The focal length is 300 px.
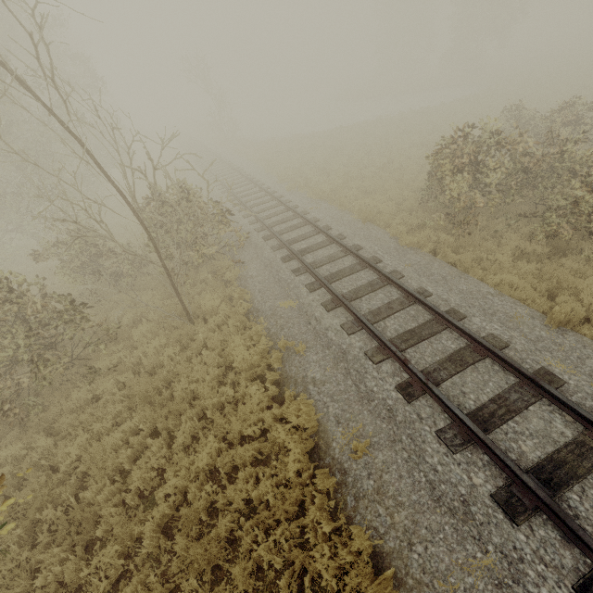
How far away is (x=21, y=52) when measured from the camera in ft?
63.3

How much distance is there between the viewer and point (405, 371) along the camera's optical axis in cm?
596

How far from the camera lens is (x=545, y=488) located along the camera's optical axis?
4.09m

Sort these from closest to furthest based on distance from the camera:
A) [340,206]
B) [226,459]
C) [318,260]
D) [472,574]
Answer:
[472,574] → [226,459] → [318,260] → [340,206]

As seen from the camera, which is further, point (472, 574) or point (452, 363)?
point (452, 363)

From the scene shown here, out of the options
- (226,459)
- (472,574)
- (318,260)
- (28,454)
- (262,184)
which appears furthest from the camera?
(262,184)

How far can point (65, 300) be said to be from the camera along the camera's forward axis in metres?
7.59

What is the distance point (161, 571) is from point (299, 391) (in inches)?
145

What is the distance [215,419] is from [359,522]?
3229 millimetres

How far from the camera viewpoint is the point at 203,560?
4461mm

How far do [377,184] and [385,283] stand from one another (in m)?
8.50

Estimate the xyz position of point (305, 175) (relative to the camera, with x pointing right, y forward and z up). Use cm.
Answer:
(58, 1944, 793)

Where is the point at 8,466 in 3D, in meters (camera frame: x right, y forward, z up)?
(-6.17, 6.36, -3.65)

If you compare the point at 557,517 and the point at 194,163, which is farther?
the point at 194,163

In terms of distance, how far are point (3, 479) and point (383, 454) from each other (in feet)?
17.7

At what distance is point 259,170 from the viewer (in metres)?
21.6

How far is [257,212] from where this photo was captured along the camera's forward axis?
1428 centimetres

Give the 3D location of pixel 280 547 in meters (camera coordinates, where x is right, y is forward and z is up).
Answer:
(-0.26, 4.70, -3.97)

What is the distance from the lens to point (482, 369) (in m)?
5.73

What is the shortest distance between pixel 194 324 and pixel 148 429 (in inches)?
128

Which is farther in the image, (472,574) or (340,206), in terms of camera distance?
(340,206)

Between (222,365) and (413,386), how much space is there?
189 inches

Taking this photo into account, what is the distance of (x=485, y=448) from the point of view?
4.59 m
